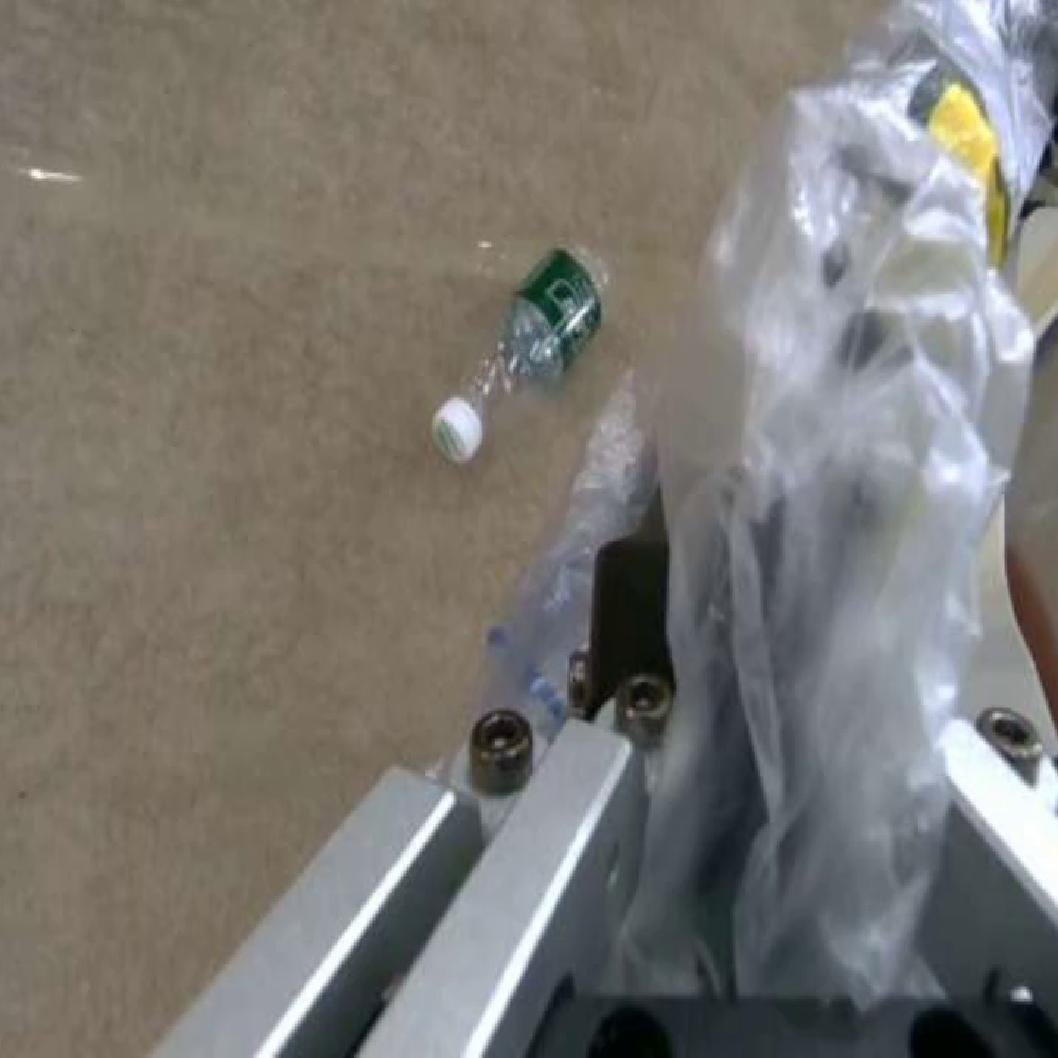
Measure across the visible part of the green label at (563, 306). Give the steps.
Real size ~ 4.4 cm
Edge pixels: (546, 318), (595, 286)
Apparent size = sqrt((595 - 546)**2 + (318 - 286)**2) = 59 px
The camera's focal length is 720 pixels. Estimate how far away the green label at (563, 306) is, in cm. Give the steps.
Distance = focal length * real size / apparent size = 720 * 4.4 / 59 = 53.7 cm
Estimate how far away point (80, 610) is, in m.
0.390
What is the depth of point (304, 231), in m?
0.505
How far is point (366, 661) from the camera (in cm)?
43.8
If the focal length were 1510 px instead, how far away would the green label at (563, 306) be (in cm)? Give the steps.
Distance = focal length * real size / apparent size = 1510 * 4.4 / 59 = 112.6 cm
